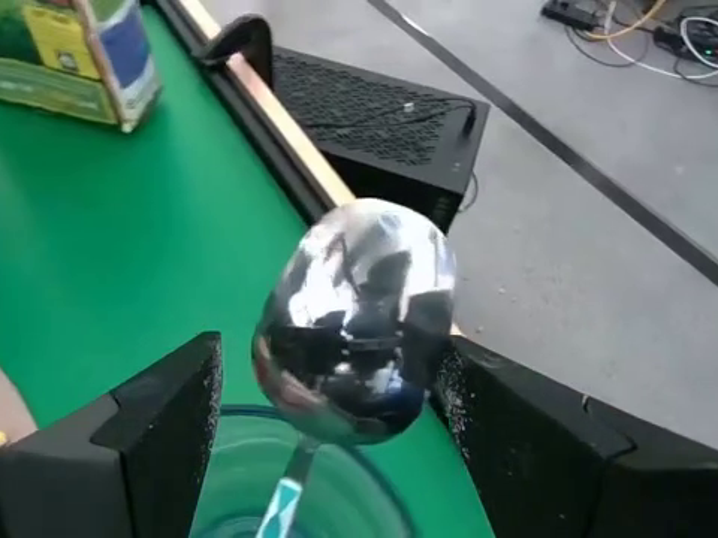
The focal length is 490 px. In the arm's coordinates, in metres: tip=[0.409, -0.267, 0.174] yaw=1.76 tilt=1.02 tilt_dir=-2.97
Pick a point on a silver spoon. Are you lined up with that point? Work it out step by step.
Silver spoon: pixel (359, 323)
Where the gripper would land, going straight down: (335, 353)
Offset right in the image ≈ 0.003 m
Offset up in the image ≈ -0.001 m
Image right, in the arm's axes = (cos(yaw), sin(yaw)) = (cos(1.76), sin(1.76)) = (-0.188, 0.982)
Image up, in the arm's axes = (-sin(yaw), cos(yaw)) = (-0.982, -0.188)
Move = offset right * image right + offset up * image up = 0.003 * (-0.188, 0.982) + (-0.001) * (-0.982, -0.188) = (0.000, 0.003) m
Target = tip + move = (0.409, -0.267) + (0.000, 0.003) = (0.409, -0.264) m
Length of the move = sqrt(0.000^2 + 0.003^2) = 0.003 m
Lined up (within 0.02 m)? 0.003 < 0.02, so yes
